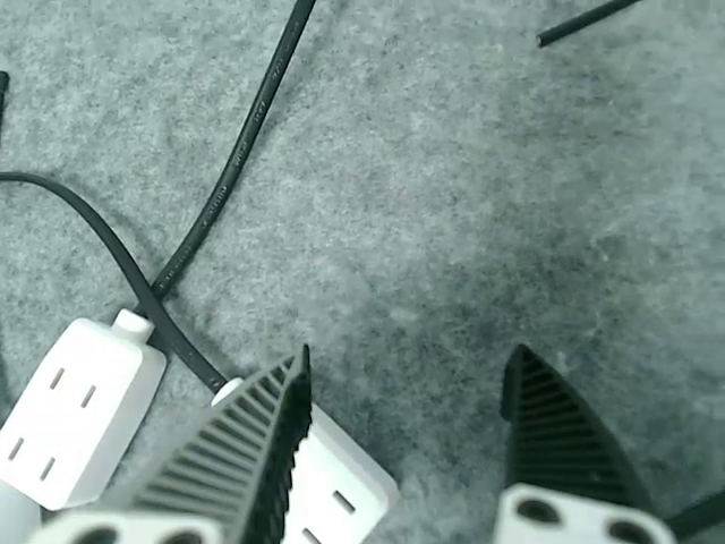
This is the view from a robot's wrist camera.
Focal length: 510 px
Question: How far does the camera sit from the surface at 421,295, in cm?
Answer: About 15.5 centimeters

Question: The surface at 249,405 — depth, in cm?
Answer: About 9.7 centimeters

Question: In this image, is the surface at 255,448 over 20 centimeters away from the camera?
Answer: No

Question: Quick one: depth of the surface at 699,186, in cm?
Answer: About 14.6 centimeters

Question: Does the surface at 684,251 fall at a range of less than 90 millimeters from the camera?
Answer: No

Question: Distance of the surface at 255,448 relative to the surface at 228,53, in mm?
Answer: About 147 millimeters

